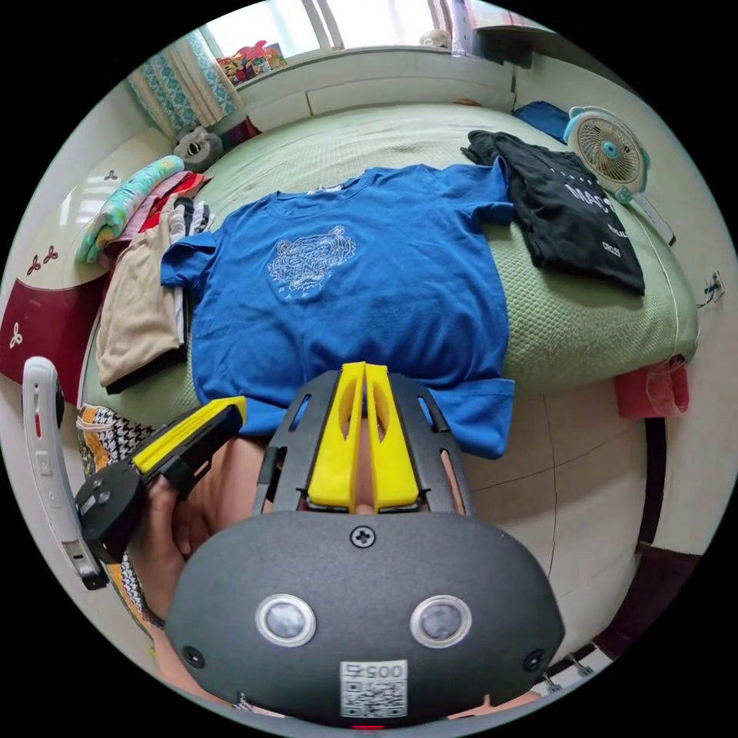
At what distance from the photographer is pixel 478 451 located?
190 mm

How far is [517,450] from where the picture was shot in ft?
1.71

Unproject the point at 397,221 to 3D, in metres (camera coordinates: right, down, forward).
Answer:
(0.032, -0.197, 0.237)

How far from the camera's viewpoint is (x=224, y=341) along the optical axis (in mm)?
246

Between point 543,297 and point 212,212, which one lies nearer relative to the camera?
point 543,297

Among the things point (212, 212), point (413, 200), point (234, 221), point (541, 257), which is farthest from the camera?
point (212, 212)

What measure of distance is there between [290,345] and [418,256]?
173 mm

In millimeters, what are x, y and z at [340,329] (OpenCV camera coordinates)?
(-32, -46, 213)

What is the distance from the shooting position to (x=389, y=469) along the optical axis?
67 mm

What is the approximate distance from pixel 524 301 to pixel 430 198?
19.1cm

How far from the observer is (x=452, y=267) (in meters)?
0.20

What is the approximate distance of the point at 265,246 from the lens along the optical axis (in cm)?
26.7

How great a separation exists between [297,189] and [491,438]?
494 mm

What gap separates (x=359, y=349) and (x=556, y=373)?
23.1 centimetres

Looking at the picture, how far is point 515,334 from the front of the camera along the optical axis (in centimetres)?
19.1

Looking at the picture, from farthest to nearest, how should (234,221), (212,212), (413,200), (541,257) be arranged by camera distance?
(212,212) → (234,221) → (413,200) → (541,257)

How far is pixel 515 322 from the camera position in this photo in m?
0.19

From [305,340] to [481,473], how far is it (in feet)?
1.90

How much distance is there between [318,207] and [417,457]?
0.36 m

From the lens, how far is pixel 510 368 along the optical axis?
0.20 m

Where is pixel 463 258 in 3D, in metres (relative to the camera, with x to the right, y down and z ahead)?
(0.099, -0.126, 0.203)

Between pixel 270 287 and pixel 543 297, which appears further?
pixel 270 287
